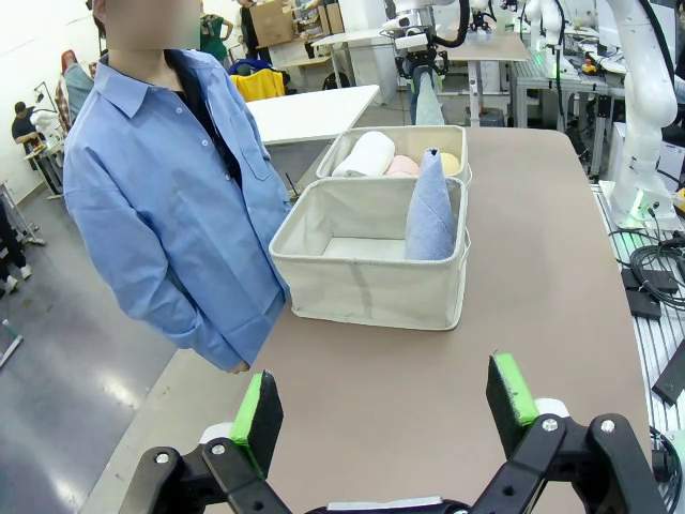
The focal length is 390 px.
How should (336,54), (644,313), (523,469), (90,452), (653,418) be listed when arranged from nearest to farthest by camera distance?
(523,469)
(653,418)
(644,313)
(90,452)
(336,54)

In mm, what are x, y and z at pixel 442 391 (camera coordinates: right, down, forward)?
(137, 175, 495)

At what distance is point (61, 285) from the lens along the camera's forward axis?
254.6cm

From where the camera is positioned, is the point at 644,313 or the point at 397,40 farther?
the point at 397,40

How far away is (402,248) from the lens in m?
0.72

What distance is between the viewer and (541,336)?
52.1 centimetres

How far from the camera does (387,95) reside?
390.1 centimetres

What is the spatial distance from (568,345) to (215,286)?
21.44 inches

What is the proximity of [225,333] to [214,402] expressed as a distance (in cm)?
111.7

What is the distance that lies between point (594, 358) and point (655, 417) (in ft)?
0.77

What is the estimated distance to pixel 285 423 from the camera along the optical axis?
1.640ft

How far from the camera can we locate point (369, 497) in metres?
0.40

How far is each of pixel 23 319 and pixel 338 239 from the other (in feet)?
9.80

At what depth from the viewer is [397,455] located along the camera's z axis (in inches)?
17.25

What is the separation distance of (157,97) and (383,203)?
427 millimetres

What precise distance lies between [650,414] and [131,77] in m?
1.00

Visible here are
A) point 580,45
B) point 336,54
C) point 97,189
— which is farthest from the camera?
point 336,54

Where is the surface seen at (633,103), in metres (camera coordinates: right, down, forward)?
(0.731, -0.398, 0.716)

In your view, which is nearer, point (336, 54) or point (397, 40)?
point (397, 40)

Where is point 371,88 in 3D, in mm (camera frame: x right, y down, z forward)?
(146, -839, 1744)

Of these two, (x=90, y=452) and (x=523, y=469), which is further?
(x=90, y=452)

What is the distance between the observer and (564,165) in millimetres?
856

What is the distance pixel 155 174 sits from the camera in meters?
0.47
